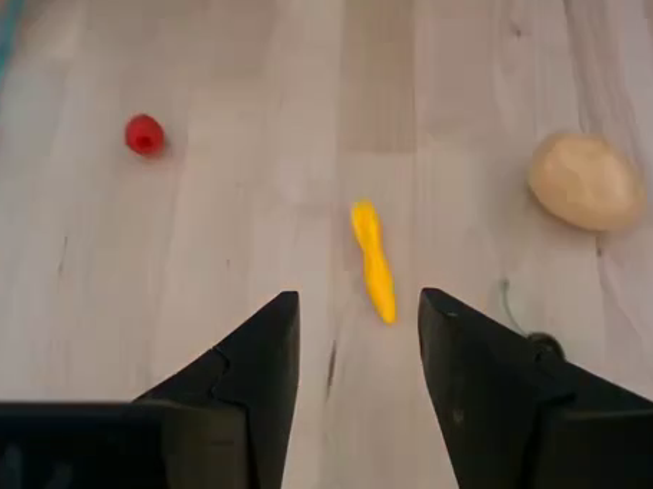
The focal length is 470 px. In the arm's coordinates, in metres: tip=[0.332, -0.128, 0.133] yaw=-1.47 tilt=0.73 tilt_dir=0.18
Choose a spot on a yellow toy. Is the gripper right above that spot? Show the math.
Yellow toy: pixel (365, 218)
Spot straight below the gripper: (346, 372)
Offset right in the image ≈ 0.012 m
Offset up in the image ≈ 0.080 m
Image right, in the arm's axes = (cos(yaw), sin(yaw)) = (cos(-1.47), sin(-1.47)) = (0.101, -0.995)
Image up, in the arm's axes = (-sin(yaw), cos(yaw)) = (0.995, 0.101)
Move = offset right · image right + offset up · image up = 0.012 · (0.101, -0.995) + 0.080 · (0.995, 0.101) = (0.081, -0.004) m
New position = tip + move = (0.332, -0.128) + (0.081, -0.004) = (0.413, -0.132) m
Distance to move = √(0.081² + (-0.004)²) = 0.081 m
Lined up (within 0.02 m)? 0.081 ≥ 0.02, so no
